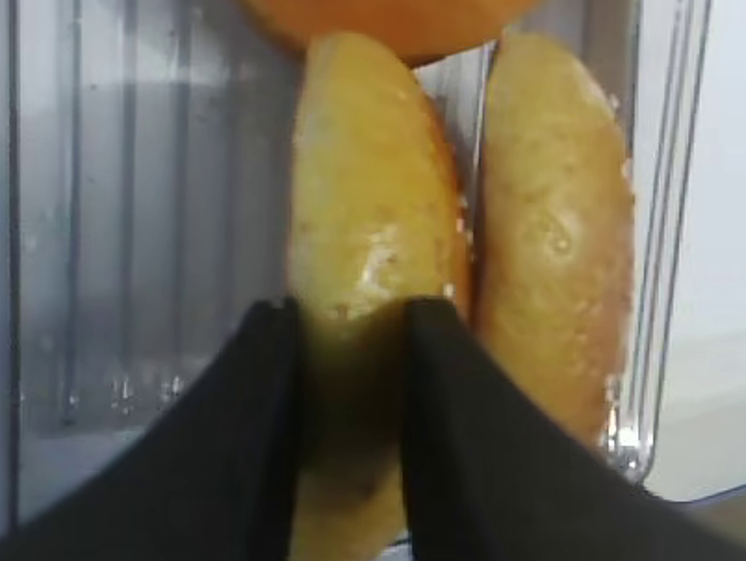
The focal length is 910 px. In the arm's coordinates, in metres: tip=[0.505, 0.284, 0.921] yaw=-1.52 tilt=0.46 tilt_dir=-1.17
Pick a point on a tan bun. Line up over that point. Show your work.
Tan bun: at (368, 195)
Where the gripper would land: (348, 399)
Error right in the picture ≈ 0.005 m
Error up in the picture ≈ 0.027 m
Picture right, in the arm's axes = (cos(yaw), sin(yaw)) = (cos(-1.52), sin(-1.52)) = (0.051, -0.999)
Picture up, in the arm's axes = (-sin(yaw), cos(yaw)) = (0.999, 0.051)
Move = error right × picture right + error up × picture up = 0.005 × (0.051, -0.999) + 0.027 × (0.999, 0.051) = (0.027, -0.004) m
Goal = tip + move = (0.505, 0.284) + (0.027, -0.004) = (0.532, 0.280) m
Length of the move = √(0.027² + (-0.004)²) = 0.027 m
Lined up before moving (within 0.02 m)? 0.027 ≥ 0.02, so no
